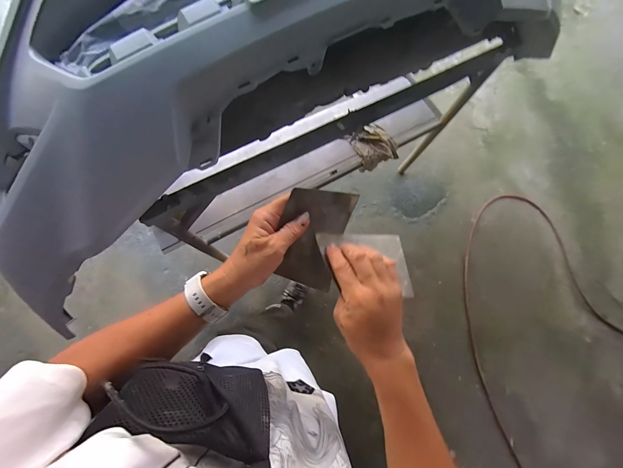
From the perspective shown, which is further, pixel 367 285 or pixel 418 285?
pixel 418 285

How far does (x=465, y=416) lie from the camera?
51.84 inches

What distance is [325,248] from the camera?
0.37m

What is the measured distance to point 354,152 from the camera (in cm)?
109.8

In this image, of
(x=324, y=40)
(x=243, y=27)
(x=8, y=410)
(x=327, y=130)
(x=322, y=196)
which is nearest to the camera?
(x=8, y=410)

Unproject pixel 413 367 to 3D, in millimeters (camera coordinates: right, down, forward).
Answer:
(121, 158, 323)

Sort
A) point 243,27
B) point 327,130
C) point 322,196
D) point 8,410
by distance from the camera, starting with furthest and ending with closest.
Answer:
1. point 327,130
2. point 243,27
3. point 322,196
4. point 8,410

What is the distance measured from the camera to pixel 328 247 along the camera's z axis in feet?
1.20

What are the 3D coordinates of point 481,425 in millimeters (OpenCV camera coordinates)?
(815, 919, 1307)

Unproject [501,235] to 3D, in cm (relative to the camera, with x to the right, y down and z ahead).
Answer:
(105.9, 0.7, 151.5)

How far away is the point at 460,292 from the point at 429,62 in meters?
1.11

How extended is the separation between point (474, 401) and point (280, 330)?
1.20 metres

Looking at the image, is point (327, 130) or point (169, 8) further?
point (327, 130)

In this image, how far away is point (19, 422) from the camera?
21.2 centimetres

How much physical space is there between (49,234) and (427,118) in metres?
1.29

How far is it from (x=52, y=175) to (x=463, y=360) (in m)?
1.68

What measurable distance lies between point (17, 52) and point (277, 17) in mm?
472

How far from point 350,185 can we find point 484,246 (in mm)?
832

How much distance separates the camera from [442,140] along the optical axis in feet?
5.48

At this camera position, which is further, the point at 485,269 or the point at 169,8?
the point at 485,269

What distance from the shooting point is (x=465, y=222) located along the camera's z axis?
1.50 m

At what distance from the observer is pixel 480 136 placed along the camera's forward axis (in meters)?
1.63

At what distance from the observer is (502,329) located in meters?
1.40
